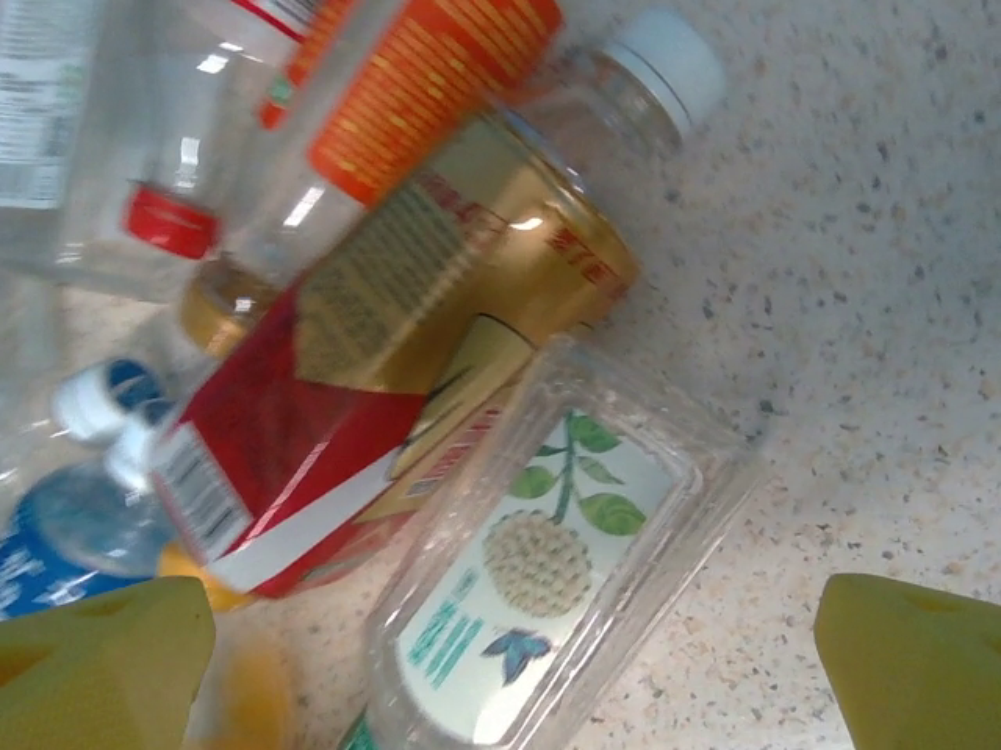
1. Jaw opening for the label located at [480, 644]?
2.9 cm.
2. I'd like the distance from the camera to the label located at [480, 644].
13.3 cm.
